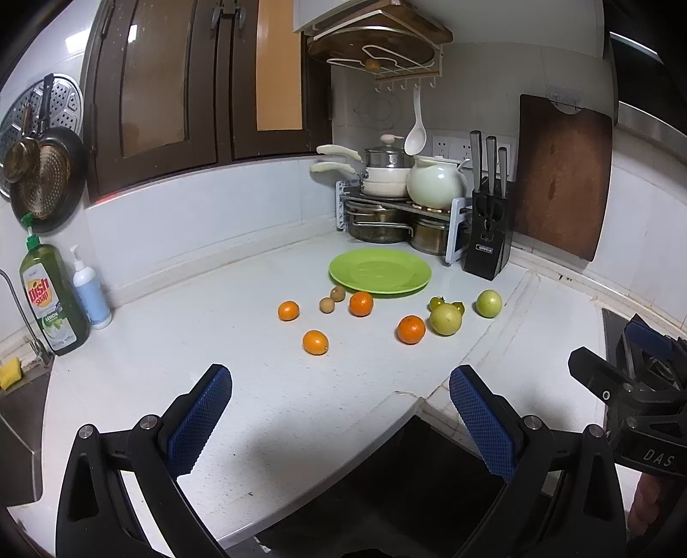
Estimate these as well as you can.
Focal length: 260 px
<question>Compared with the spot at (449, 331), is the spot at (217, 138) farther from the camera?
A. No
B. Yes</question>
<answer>B</answer>
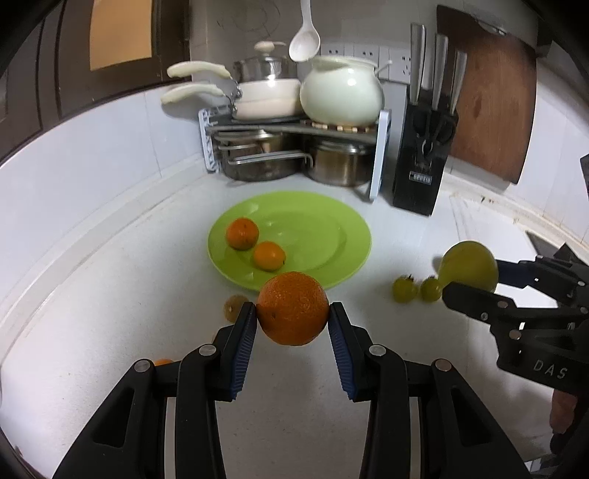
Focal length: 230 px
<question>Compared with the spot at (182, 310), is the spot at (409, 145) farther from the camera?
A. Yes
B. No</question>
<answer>A</answer>
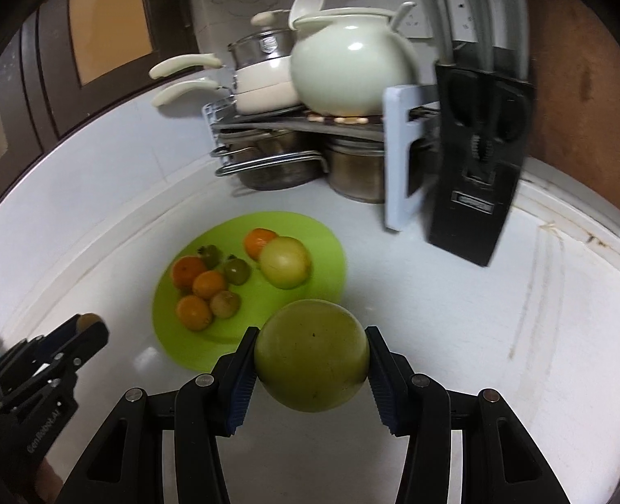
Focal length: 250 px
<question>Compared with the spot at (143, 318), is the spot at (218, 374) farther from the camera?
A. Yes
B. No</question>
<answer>B</answer>
